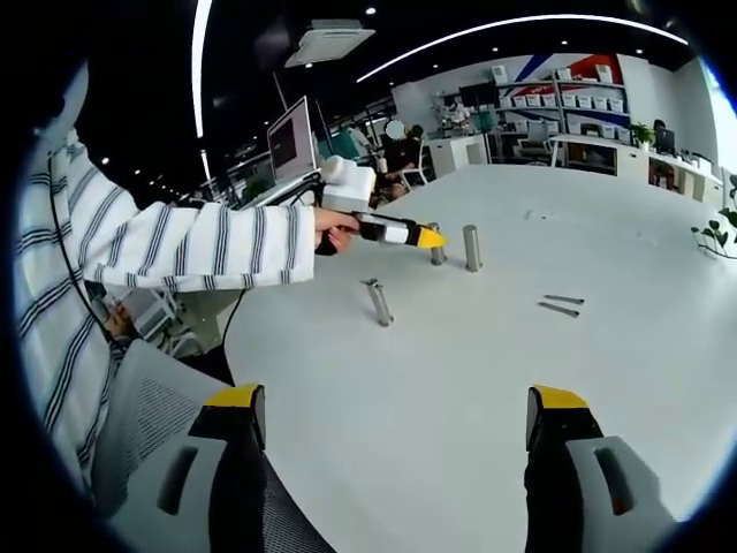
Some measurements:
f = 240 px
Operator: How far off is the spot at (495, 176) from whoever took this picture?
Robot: Its depth is about 74.0 cm.
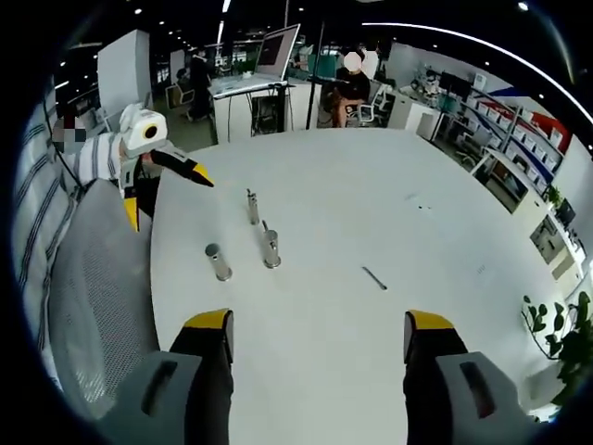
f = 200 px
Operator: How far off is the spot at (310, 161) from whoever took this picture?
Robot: Its depth is about 50.5 cm.
